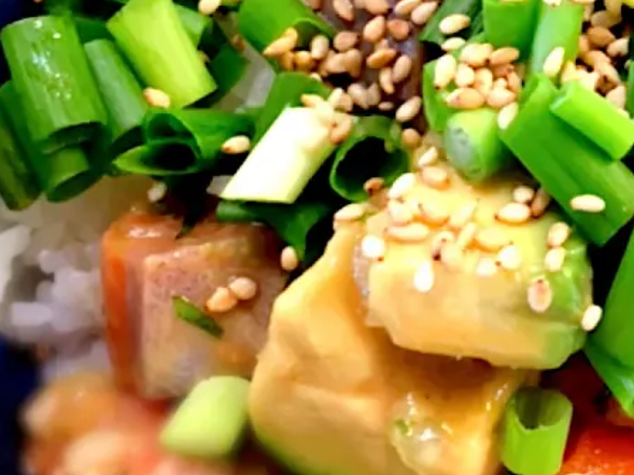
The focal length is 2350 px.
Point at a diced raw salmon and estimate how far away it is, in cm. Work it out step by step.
Pixel: (193, 280)
Edges: (115, 379), (254, 223)
Apparent size = sqrt((254 - 115)^2 + (379 - 223)^2) = 209 px
Actual size ≈ 2.2 cm
Distance = focal length * actual size / apparent size = 2350 * 2.2 / 209 = 24.7 cm
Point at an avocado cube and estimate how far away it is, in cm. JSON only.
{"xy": [377, 409], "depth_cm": 23.5}
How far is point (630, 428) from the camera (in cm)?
24.6
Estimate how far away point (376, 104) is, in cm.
25.7
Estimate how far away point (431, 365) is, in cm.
23.9
